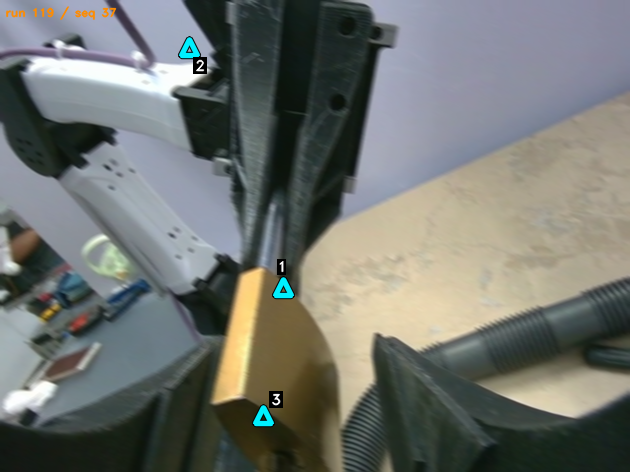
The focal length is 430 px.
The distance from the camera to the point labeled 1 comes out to one hundred thirty-two millimetres.
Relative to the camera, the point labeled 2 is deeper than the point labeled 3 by five hundred eighty-nine millimetres.
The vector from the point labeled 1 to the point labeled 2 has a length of six hundred sixty-eight millimetres.
